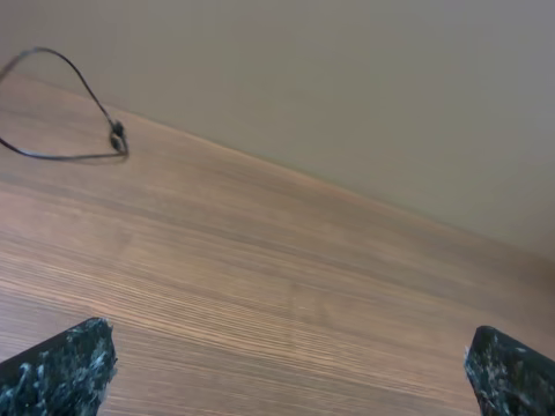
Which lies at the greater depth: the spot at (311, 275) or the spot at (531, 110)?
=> The spot at (531, 110)
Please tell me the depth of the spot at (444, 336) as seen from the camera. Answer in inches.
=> About 16.0 inches
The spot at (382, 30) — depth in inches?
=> About 20.7 inches
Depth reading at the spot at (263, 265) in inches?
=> About 15.7 inches
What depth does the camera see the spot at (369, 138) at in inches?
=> About 23.9 inches
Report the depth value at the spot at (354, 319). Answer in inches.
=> About 14.9 inches
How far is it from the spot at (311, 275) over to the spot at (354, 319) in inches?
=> About 2.6 inches
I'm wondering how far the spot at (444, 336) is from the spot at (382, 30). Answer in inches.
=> About 16.4 inches
